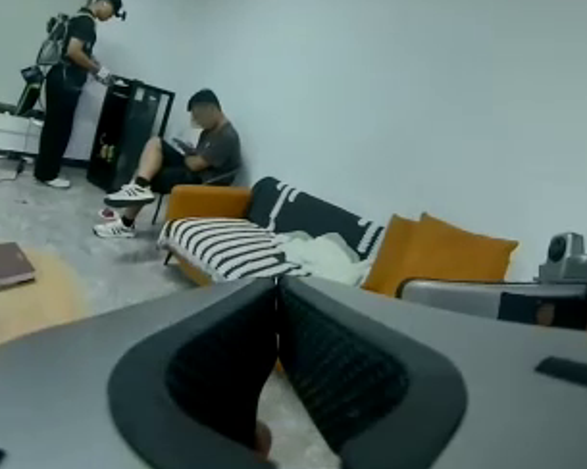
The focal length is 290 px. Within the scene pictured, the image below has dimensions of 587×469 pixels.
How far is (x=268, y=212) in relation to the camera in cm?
189.2

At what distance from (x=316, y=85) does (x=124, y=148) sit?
1.796 metres

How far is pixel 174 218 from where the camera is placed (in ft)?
5.249

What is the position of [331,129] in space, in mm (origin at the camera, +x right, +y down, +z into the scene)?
(243, -627, 1688)

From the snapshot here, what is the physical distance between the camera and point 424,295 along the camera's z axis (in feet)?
0.549

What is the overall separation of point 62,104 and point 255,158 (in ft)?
5.455

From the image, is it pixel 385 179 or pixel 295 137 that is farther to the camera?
pixel 295 137

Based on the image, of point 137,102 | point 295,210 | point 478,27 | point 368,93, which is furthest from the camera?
point 137,102

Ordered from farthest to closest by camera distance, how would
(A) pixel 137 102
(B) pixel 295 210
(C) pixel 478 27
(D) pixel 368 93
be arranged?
(A) pixel 137 102 → (B) pixel 295 210 → (D) pixel 368 93 → (C) pixel 478 27

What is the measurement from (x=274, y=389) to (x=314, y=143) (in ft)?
4.429

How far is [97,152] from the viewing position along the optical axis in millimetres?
2402

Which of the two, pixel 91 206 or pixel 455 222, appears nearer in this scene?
pixel 455 222

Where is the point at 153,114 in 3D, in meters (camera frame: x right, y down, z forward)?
(-1.289, -1.033, 2.304)

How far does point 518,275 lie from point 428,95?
0.964 metres

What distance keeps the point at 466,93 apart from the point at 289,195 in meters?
1.166

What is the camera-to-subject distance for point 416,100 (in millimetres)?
1351

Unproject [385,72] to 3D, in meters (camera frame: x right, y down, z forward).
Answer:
(0.542, -0.879, 1.422)

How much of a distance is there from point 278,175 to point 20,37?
2.915 metres

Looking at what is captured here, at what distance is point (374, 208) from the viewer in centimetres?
157.8

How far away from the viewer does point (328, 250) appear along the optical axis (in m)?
1.534

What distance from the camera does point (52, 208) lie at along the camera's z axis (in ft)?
5.999

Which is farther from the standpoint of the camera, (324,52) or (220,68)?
(220,68)

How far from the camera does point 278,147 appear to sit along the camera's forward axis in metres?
1.962
